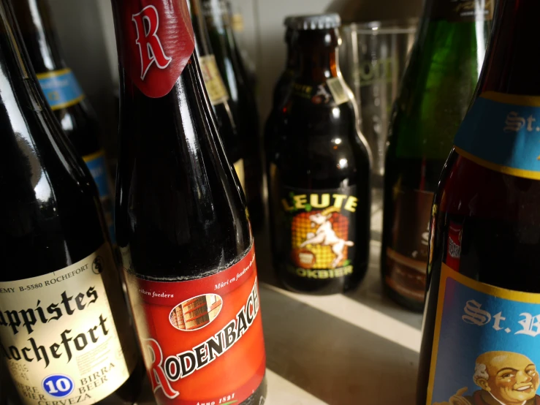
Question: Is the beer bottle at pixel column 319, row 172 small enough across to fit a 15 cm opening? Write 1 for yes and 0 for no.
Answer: 1

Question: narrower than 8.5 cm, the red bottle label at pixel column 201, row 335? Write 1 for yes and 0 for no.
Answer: 1

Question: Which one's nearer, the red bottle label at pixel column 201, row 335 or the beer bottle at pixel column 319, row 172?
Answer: the red bottle label

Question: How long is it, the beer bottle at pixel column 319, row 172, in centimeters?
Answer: 18.2 cm

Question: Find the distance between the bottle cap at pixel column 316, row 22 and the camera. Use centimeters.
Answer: 40.2 cm

